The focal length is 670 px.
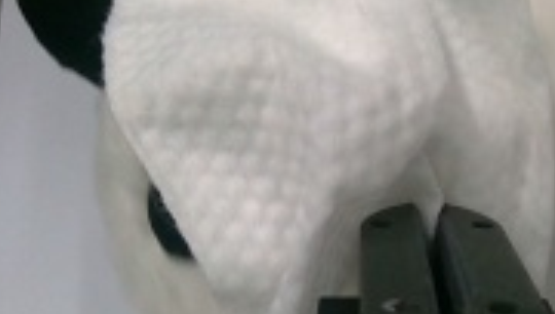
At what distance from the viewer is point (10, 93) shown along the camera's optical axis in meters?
0.304

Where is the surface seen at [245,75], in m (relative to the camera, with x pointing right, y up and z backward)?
(-0.004, 0.012, -0.100)

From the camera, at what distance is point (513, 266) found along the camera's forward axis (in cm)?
8.1

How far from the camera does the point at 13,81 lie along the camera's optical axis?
1.012 feet

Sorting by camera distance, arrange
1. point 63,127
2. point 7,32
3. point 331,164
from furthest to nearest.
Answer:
point 7,32
point 63,127
point 331,164

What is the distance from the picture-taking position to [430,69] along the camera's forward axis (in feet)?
0.321

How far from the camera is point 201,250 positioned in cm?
10.4

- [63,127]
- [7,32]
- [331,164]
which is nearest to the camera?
[331,164]

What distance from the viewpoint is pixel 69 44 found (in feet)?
0.606

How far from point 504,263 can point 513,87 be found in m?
0.039

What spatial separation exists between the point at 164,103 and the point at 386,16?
36 mm

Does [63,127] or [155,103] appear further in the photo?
[63,127]

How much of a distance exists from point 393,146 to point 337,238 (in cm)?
1.7

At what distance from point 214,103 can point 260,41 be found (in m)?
0.011

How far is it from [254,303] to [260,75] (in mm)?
35

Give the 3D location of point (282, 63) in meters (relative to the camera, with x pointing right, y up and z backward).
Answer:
(0.001, 0.014, -0.100)

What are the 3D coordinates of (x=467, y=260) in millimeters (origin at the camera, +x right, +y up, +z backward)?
(25, -13, -84)

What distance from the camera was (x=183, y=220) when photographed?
4.23 inches

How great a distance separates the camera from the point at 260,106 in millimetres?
101

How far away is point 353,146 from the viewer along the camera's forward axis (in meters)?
0.097

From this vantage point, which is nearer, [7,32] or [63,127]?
[63,127]
